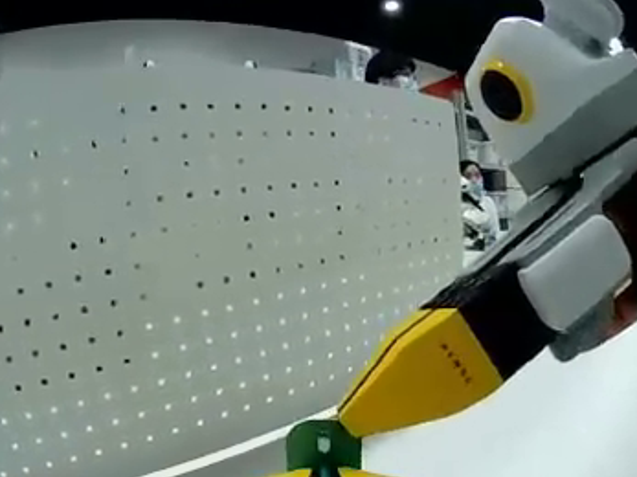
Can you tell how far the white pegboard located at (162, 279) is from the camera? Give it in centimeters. 30.3
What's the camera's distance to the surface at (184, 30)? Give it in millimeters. 2652
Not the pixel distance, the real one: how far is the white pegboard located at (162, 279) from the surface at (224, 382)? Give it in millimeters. 114
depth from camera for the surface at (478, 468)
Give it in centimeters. 28.0
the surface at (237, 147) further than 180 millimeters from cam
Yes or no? yes
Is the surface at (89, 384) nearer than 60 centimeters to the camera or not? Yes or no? yes
